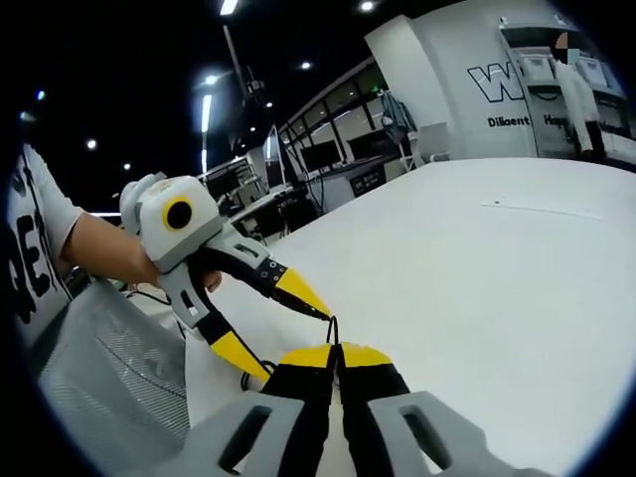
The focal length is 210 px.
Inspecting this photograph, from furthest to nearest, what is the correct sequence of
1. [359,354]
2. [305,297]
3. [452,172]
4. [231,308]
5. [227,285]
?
1. [452,172]
2. [227,285]
3. [231,308]
4. [305,297]
5. [359,354]

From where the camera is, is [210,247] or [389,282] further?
[389,282]

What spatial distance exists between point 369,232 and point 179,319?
0.366 m

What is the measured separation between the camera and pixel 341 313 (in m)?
0.232

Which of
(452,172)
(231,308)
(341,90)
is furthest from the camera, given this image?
(341,90)

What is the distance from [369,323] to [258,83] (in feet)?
3.039

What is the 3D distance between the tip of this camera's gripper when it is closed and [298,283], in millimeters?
54

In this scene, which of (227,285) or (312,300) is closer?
(312,300)

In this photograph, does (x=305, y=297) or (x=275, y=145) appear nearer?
(x=305, y=297)

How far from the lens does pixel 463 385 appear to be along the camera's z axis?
101mm

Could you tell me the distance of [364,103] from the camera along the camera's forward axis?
9.611 feet

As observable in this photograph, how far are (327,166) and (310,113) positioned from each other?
2.223 meters

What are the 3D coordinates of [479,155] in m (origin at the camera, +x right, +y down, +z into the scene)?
(0.834, -0.487, 0.858)

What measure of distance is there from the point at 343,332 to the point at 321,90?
4.193 m

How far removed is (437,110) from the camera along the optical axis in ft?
5.390

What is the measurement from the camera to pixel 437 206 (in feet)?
1.353

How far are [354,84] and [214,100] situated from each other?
2.286m

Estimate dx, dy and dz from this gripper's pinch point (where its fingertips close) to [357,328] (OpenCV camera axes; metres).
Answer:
(0.026, 0.024, 0.076)

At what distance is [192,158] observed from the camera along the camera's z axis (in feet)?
12.120

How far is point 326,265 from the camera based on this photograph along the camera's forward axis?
13.94 inches

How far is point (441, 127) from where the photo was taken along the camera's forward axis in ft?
5.569

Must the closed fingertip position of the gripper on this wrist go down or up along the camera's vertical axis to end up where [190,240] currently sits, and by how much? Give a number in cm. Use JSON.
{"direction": "up", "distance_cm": 6.4}

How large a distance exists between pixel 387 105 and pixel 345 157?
6.349 ft

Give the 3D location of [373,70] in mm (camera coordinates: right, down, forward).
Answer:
(718, -2759, 2425)

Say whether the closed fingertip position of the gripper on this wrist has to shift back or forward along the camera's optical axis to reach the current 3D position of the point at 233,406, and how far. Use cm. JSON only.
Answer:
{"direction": "back", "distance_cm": 8.1}

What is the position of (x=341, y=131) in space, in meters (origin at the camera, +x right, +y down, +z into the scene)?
(0.258, -2.139, 3.592)

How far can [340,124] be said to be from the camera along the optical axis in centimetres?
351.8
